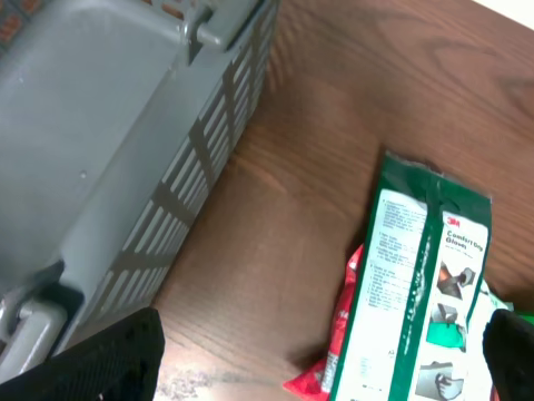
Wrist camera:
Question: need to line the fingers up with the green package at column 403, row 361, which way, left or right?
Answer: Right.

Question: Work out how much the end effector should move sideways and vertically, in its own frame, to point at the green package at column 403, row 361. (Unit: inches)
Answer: 3 inches right and 8 inches down.

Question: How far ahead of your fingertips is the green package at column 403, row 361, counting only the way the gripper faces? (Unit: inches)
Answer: 6 inches.

